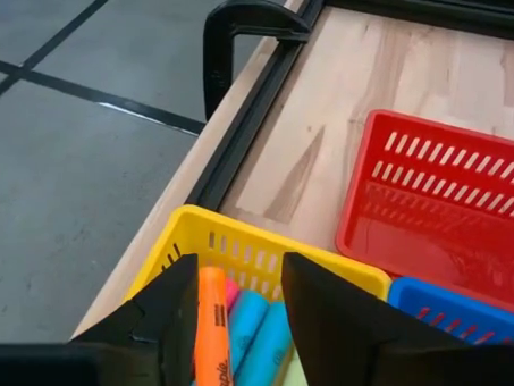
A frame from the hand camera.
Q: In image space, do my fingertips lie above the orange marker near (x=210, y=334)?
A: Yes.
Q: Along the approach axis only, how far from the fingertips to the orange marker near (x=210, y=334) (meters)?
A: Looks like 0.053 m.
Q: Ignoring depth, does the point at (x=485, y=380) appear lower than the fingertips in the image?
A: Yes.
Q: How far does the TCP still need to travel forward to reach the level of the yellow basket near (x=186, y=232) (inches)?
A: The yellow basket near (x=186, y=232): 3.5 in.
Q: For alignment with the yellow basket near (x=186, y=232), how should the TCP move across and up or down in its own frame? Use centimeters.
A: Move 2.3 cm left and 2.7 cm down.
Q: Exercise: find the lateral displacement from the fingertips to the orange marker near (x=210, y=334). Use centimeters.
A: 1.0 cm left or so.
